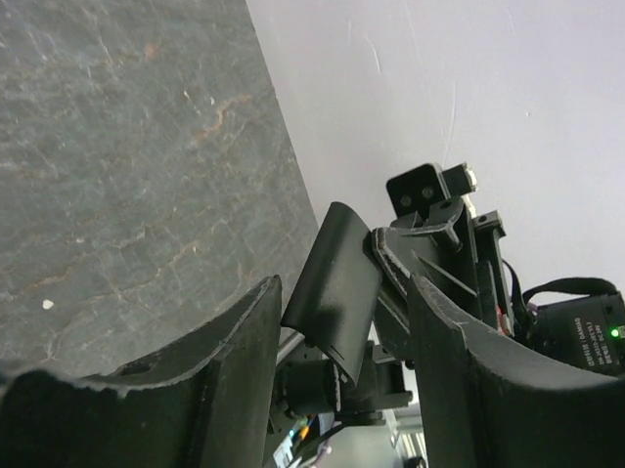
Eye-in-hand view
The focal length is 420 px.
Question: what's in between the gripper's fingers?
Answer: a smooth, curved black piece is between the fingers.

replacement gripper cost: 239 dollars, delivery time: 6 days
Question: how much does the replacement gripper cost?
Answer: the replacement gripper costs 239 dollars.

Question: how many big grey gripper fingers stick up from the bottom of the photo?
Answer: two fingers

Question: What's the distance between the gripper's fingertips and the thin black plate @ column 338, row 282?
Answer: approximately 3 millimeters

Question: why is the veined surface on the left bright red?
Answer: it isn't red, the veined surface on the left is grey.

